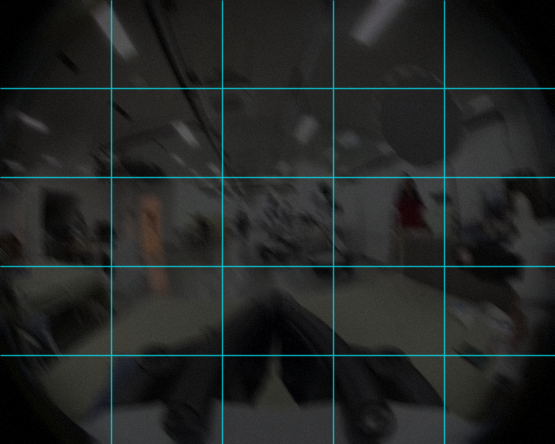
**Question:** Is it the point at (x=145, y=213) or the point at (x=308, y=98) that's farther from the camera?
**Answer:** The point at (x=145, y=213)

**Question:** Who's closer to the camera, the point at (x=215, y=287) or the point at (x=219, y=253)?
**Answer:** The point at (x=215, y=287)

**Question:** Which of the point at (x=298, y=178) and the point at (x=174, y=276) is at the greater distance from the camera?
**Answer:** The point at (x=298, y=178)

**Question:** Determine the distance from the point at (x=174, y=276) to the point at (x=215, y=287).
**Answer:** 1.22 m

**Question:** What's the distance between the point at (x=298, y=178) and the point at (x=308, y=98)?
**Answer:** 3.15 m

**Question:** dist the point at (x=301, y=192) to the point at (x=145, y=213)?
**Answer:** 7.26 m

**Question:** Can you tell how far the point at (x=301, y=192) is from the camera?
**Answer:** 6.36 m

